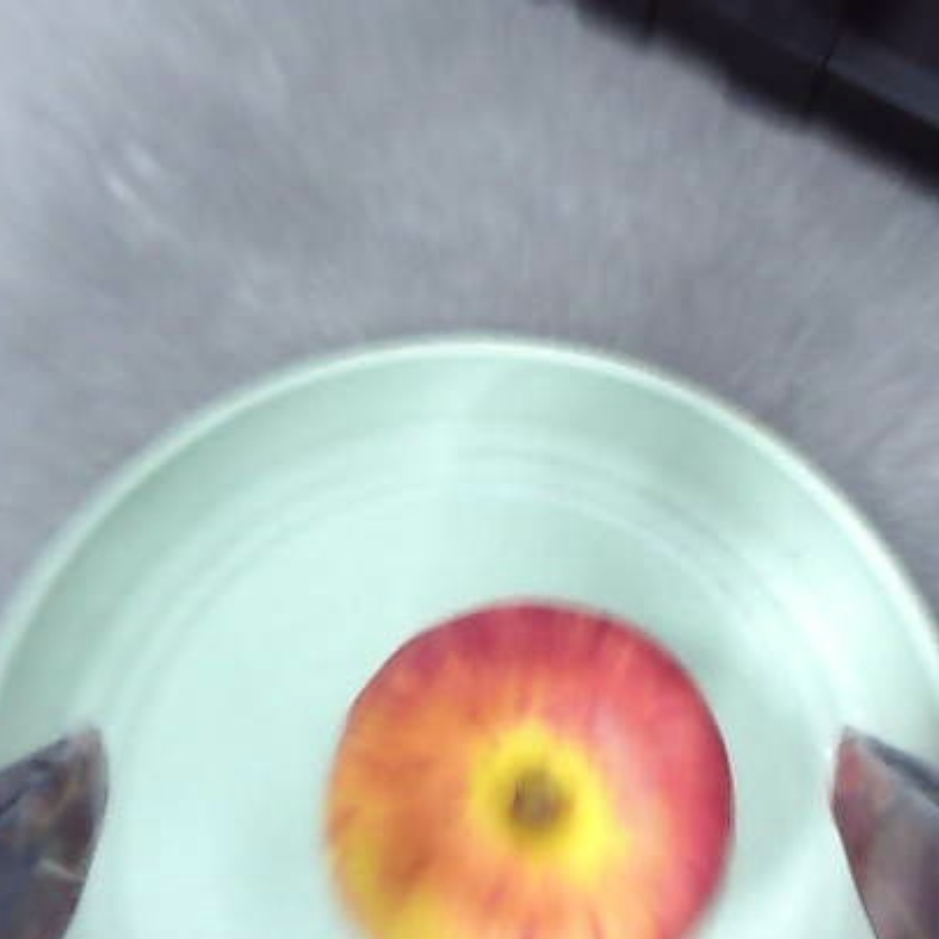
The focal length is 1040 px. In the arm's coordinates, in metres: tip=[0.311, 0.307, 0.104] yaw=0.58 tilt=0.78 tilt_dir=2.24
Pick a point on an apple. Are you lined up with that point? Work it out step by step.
Apple: pixel (528, 803)
Going straight down, the gripper lands at: (488, 792)
Error right in the picture ≈ 0.006 m
Error up in the picture ≈ -0.002 m
Picture right, in the arm's axes = (cos(yaw), sin(yaw)) = (cos(0.58), sin(0.58)) = (0.836, 0.548)
Picture up, in the arm's axes = (-sin(yaw), cos(yaw)) = (-0.548, 0.836)
Move = error right × picture right + error up × picture up = 0.006 × (0.836, 0.548) + (-0.002) × (-0.548, 0.836) = (0.006, 0.002) m
Goal = tip + move = (0.311, 0.307) + (0.006, 0.002) = (0.317, 0.309) m
Distance to move = √(0.006² + 0.002²) = 0.006 m
Lined up (within 0.02 m)? 0.006 < 0.02, so yes
